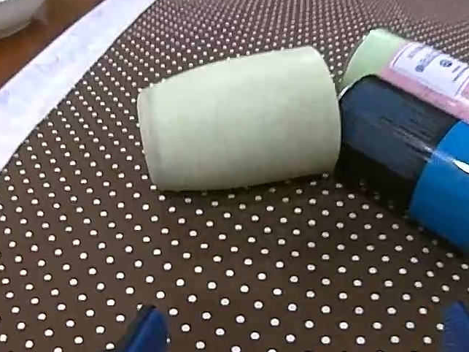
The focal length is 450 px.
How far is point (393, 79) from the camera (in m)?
0.296
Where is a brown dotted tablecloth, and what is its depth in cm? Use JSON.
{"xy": [227, 288], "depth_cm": 21.5}
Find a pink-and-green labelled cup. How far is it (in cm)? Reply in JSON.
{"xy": [439, 80], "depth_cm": 28.2}
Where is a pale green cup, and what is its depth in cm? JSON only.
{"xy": [242, 131], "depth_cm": 23.3}
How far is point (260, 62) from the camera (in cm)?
24.1
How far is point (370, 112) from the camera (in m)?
0.245
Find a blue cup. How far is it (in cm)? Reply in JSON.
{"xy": [432, 161], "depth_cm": 22.4}
